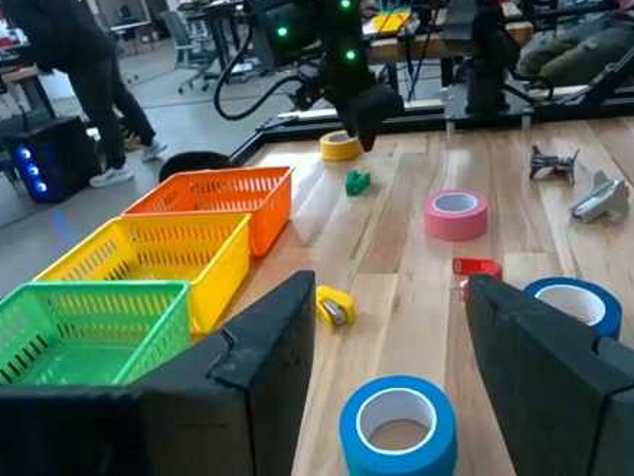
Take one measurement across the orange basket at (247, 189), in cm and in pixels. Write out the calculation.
Real size ≈ 16.4 cm
Edges: (124, 212), (288, 212)
Size in pixels = 288 - 124 = 164 px
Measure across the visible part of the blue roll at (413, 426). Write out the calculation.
Real size ≈ 5.9 cm
Edges: (340, 426), (454, 426)
Size in pixels = 454 - 340 = 114 px
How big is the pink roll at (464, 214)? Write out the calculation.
Real size ≈ 5.8 cm
Edges: (425, 214), (487, 214)
Size in pixels = 487 - 425 = 62 px
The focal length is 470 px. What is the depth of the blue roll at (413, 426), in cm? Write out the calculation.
Depth = focal length * real size / size in pixels = 470 * 5.9 / 114 = 24.3 cm
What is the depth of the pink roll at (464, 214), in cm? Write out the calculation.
Depth = focal length * real size / size in pixels = 470 * 5.8 / 62 = 44.0 cm
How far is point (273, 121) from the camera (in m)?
0.84
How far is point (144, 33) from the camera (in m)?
5.03
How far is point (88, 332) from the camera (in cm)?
36.7
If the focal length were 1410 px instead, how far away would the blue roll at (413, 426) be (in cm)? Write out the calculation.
Depth = focal length * real size / size in pixels = 1410 * 5.9 / 114 = 73.0 cm
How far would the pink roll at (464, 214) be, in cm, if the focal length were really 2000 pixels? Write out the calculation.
Depth = focal length * real size / size in pixels = 2000 * 5.8 / 62 = 187.1 cm
